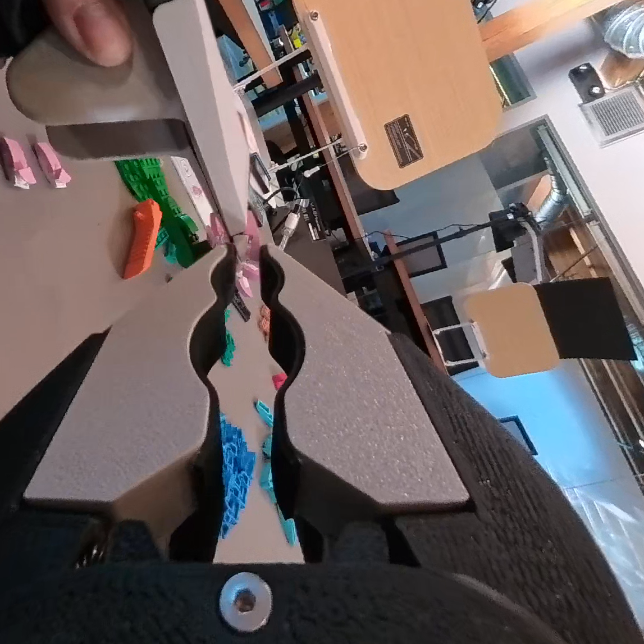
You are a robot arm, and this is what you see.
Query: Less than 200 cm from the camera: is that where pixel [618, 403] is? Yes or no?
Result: No.
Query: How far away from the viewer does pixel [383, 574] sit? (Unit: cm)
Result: Pixel [383, 574] sits about 5.7 cm away.
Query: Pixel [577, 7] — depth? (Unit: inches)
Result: That's 108.1 in.
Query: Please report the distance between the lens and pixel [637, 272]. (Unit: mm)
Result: Its depth is about 3784 mm.
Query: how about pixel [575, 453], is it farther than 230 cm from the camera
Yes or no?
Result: Yes.
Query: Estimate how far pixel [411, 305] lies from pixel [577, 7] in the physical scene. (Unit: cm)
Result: Best guess: 225.0 cm.
